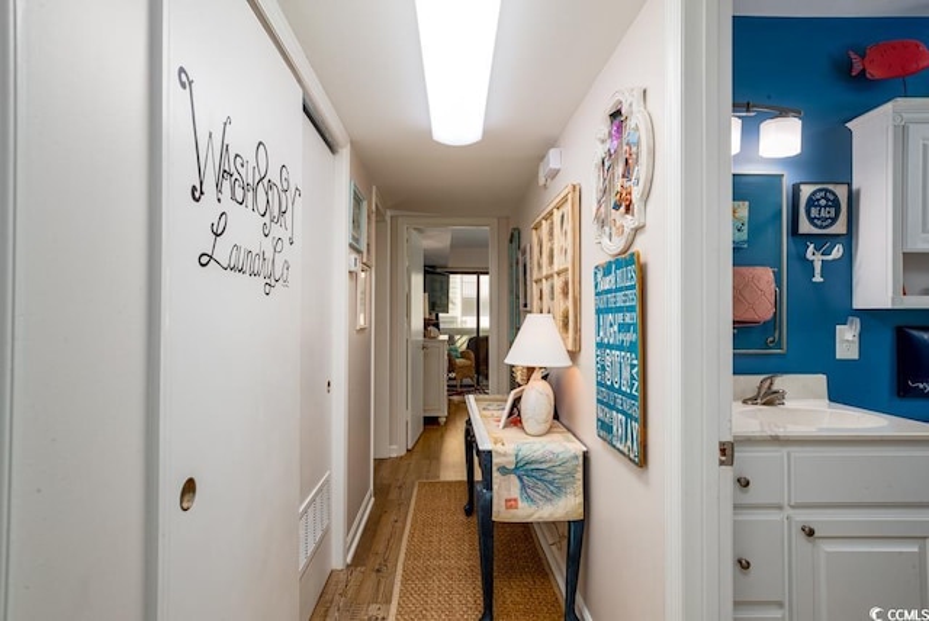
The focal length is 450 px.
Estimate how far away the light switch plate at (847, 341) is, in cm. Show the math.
Edge pixels: (847, 325), (847, 360)
Physical size: about 15.2 cm
Apparent size = 360 - 325 = 35 px
Depth = focal length * physical size / apparent size = 450 * 15.2 / 35 = 195.4 cm
